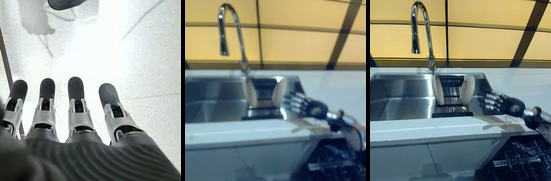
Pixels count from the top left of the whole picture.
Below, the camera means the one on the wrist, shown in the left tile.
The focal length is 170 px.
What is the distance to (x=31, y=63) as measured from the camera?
51.2 centimetres

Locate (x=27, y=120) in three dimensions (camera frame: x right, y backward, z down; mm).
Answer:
(-203, -546, 101)

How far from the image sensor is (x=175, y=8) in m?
0.533

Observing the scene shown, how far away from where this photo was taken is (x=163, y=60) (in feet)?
1.855

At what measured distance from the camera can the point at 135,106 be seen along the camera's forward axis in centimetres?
59.4

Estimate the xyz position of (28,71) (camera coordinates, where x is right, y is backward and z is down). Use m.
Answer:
(-0.188, -0.516, -0.061)

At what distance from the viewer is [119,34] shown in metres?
0.533

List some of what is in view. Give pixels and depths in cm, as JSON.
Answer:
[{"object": "pale floor", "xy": [177, 51], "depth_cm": 56.3}]

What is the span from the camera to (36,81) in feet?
1.730

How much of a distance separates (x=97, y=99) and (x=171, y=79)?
0.219 meters

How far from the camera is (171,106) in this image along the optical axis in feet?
1.984

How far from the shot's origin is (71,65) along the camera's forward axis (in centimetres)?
53.5

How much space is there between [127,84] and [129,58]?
79mm

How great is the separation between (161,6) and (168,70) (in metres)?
0.179

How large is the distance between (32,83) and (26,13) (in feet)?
0.693
